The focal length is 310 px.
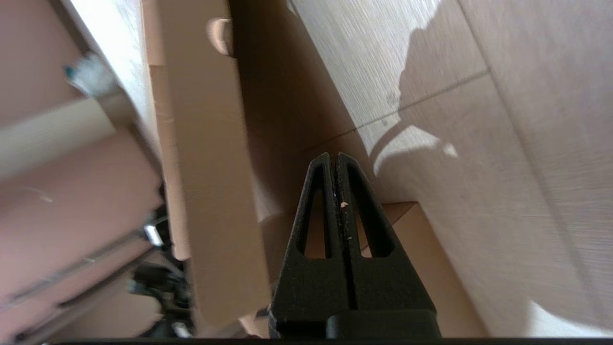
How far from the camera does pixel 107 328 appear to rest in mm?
1350

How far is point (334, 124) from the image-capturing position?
248mm
